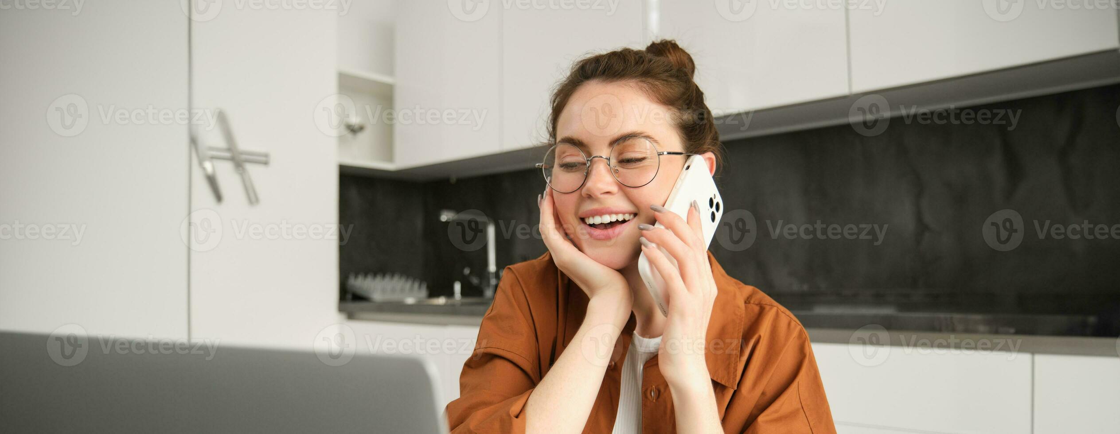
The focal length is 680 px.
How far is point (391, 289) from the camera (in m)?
2.85
